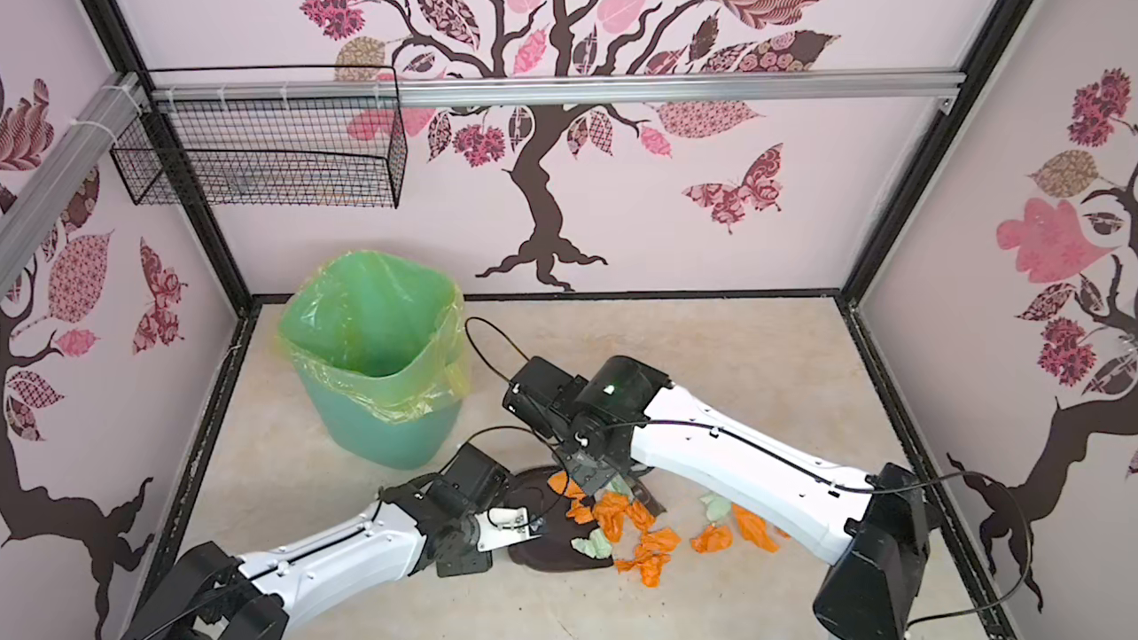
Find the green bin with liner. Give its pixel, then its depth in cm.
(377, 343), 107.5 cm
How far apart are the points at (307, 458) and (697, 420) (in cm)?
69.1
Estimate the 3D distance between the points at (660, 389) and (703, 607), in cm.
46.4
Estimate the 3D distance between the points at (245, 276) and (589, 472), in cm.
83.2
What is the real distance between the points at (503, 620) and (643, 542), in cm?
22.0
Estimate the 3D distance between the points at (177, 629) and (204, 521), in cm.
53.2
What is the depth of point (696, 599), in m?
0.88
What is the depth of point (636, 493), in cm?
86.2
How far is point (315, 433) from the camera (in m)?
1.04
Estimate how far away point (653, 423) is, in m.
0.53
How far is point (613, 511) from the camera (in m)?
0.95
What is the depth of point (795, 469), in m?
0.49
